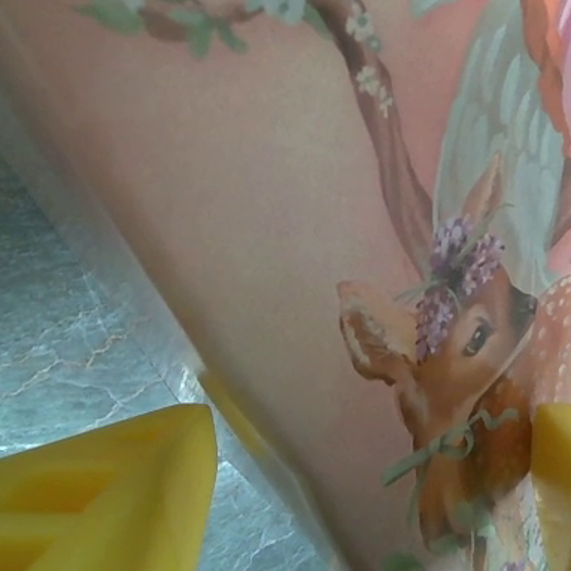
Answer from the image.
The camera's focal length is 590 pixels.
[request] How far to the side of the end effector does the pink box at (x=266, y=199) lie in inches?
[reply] left 0.5
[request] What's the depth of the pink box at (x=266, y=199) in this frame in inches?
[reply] 2.6
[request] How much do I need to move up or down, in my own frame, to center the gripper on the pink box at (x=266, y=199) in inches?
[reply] up 1.8
